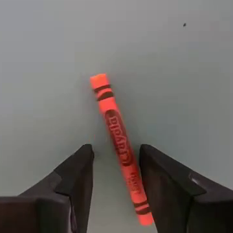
How far apart are the orange-red crayon at (119, 142) and the surface at (92, 93) in real space, point to point? 2.9 cm.
What is the depth value of the orange-red crayon at (119, 142)? 10.5 cm.
What depth does the camera see the surface at (100, 40) at? 10.8 cm.
